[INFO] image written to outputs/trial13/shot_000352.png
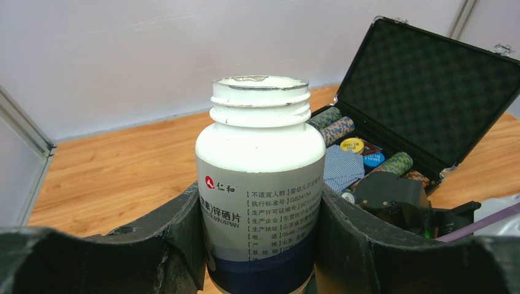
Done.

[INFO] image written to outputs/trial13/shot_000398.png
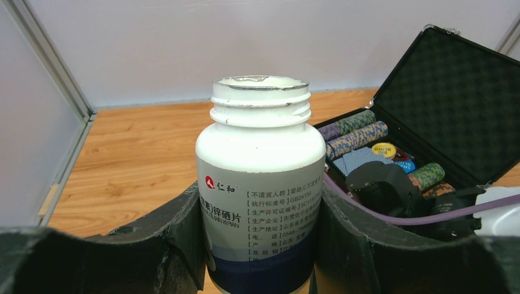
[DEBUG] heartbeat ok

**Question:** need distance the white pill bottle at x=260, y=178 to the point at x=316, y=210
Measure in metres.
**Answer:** ~0.036m

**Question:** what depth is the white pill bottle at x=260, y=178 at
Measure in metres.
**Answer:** ~0.081m

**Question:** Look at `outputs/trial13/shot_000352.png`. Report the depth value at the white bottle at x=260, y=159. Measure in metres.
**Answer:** ~0.084m

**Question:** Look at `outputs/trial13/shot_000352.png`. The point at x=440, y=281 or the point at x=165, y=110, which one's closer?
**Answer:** the point at x=440, y=281

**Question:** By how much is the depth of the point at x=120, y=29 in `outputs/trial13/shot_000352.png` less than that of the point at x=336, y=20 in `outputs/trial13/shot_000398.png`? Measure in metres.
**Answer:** 0.090m

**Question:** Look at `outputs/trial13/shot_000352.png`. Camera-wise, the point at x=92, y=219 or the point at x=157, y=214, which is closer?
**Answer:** the point at x=157, y=214

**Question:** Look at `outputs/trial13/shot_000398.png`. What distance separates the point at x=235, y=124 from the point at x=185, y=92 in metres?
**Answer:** ~0.692m

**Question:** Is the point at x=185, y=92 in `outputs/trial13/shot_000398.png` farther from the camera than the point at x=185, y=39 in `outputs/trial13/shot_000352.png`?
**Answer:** yep

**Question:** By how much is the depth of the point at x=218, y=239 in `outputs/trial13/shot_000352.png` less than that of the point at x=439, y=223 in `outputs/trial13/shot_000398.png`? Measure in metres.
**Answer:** 0.194m

